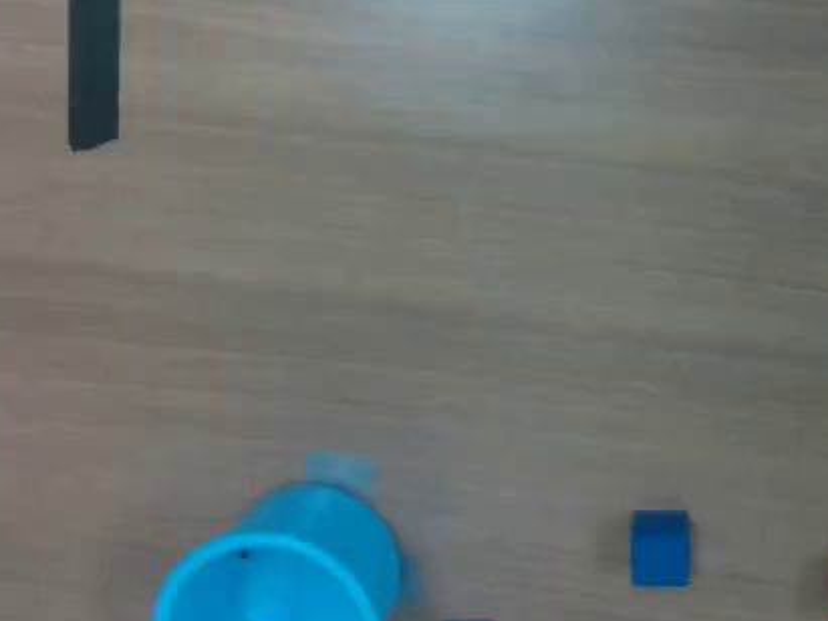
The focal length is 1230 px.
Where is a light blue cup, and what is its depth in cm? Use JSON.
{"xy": [270, 613], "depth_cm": 59.7}
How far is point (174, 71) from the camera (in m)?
0.554
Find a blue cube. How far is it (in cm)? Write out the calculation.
Pixel: (661, 533)
Edges: (660, 511), (660, 587)
Size in the image = 587 - 511 = 76 px
Real size ≈ 3.4 cm
Depth = focal length * real size / size in the image = 1230 * 3.4 / 76 = 55.0 cm
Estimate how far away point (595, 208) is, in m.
0.554
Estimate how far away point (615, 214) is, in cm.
55.4
